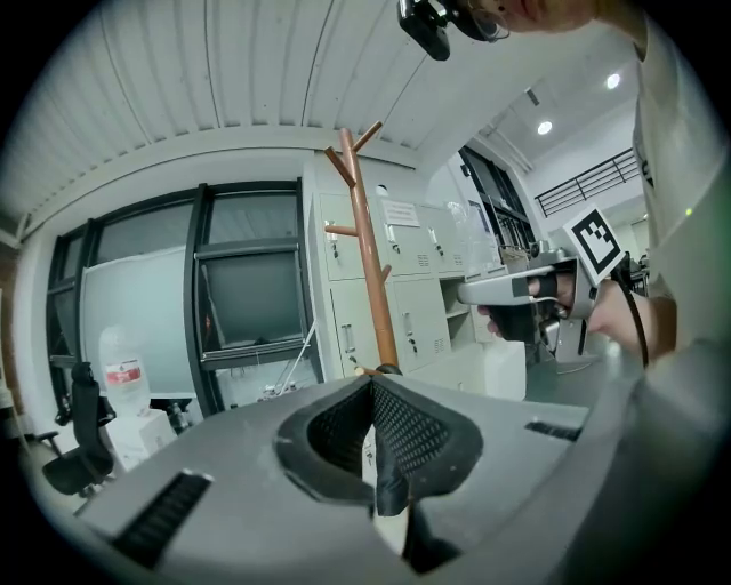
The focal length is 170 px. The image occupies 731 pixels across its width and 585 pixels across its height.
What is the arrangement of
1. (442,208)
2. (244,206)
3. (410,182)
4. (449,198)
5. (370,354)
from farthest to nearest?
(449,198), (410,182), (244,206), (442,208), (370,354)

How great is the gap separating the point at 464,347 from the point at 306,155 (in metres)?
1.879

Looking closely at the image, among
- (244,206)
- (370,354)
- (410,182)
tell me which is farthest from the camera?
(410,182)

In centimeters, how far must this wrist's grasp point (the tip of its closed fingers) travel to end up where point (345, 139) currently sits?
49.4

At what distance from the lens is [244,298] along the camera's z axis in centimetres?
124.9

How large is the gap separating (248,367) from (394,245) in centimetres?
145.8

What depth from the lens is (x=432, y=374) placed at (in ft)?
2.555

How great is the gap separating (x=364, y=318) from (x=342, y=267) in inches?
8.95

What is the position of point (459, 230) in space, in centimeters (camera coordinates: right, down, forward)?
(68.3, -44.9, 114.3)

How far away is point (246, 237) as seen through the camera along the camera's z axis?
133.7cm

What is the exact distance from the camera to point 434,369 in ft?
2.586

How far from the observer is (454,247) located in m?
0.998

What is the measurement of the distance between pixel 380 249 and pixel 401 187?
1.175 metres

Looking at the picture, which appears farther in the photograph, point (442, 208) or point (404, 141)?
point (404, 141)

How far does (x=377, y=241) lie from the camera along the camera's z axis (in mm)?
791

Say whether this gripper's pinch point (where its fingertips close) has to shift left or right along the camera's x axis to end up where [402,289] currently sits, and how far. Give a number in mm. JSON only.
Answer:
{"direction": "right", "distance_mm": 159}

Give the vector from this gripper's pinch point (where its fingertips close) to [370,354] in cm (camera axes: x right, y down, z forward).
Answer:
(0.8, 20.5, 56.4)

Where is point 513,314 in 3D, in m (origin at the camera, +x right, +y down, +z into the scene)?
(0.175, 0.028, 0.168)

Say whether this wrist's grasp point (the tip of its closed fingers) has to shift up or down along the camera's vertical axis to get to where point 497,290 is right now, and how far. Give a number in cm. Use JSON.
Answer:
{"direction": "up", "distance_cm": 5.4}

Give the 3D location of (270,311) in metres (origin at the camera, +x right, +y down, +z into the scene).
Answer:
(-0.806, 0.169, 1.325)

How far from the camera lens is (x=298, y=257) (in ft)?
4.479

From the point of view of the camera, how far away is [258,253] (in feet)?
4.056

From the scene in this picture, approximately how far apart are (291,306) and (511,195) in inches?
241.64

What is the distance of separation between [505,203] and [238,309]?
203.79 inches

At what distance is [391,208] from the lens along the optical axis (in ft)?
2.822

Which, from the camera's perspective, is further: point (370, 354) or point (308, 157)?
point (308, 157)

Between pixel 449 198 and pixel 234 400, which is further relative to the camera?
pixel 449 198
